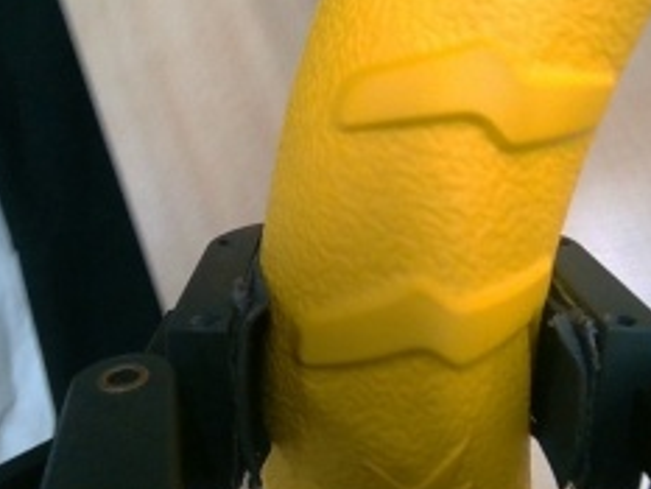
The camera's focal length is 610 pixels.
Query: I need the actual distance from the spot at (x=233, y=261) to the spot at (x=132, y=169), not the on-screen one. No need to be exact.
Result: 15 cm.
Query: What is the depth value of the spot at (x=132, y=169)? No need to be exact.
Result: 23 cm.
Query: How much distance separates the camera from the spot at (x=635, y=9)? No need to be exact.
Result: 6 cm.
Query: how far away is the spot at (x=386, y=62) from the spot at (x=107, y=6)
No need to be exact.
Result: 22 cm.
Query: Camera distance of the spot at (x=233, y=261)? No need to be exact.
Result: 9 cm.
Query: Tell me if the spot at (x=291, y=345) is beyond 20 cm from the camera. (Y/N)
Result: N.
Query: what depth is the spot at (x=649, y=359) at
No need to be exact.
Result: 7 cm.
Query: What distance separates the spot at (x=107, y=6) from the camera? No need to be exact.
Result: 24 cm.
